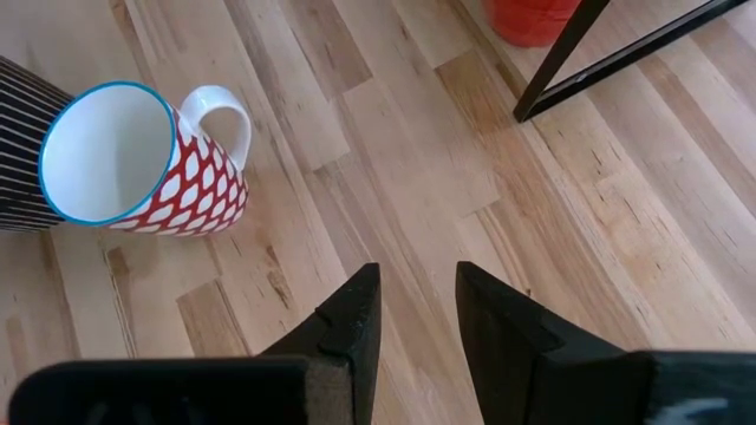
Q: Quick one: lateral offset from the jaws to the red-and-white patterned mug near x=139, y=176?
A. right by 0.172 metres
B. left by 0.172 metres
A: B. left by 0.172 metres
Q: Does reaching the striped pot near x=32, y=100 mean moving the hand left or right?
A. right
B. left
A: B. left
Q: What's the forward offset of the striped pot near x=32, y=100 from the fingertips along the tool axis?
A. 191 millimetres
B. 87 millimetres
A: A. 191 millimetres
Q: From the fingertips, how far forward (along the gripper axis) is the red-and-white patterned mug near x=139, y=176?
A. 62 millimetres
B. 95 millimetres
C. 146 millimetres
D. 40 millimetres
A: C. 146 millimetres
